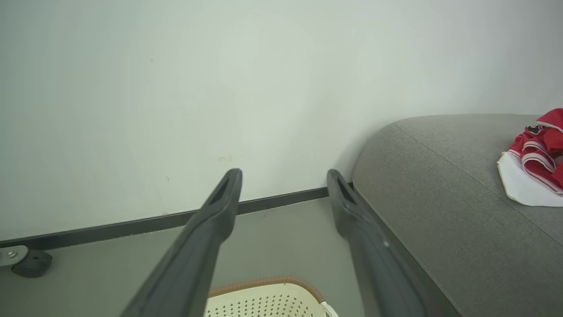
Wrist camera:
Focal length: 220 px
[request] Estimate the real-world distance between the seat seen at (440, 184) and point (438, 176). (Unit: cm) Use a full sentence.
[reply] The distance of the seat seen at (440, 184) from point (438, 176) is about 1.7 cm.
[request] For the log: distance between point (318, 12) and point (468, 181)? (Unit: cm) Tell me briefly.
[reply] As the crow flies, point (318, 12) to point (468, 181) is 42.2 cm.
[request] How much distance lies between point (468, 48) and point (56, 225), point to point? (Unit: cm) Tell me briefly.
[reply] As the crow flies, point (468, 48) to point (56, 225) is 111.7 cm.
[request] Give me the depth of the seat seen at (440, 184). (Unit: cm) Use a full sentence.
[reply] The image puts the seat seen at (440, 184) at a depth of 42.1 cm.
[request] What's the length of the vector from point (484, 227) to point (496, 230)? (Unit: cm) Tell me briefly.
[reply] Between point (484, 227) and point (496, 230), the distance is 1.6 cm.
[request] At what distance from the camera does point (468, 48) appear? (Unit: cm) Use a full sentence.
[reply] From where the picture was taken, point (468, 48) is about 55.0 cm away.
[request] What's the camera depth reading for point (496, 230)? (Unit: cm) Tell me briefly.
[reply] The z-distance from the camera to point (496, 230) is 34.3 cm.
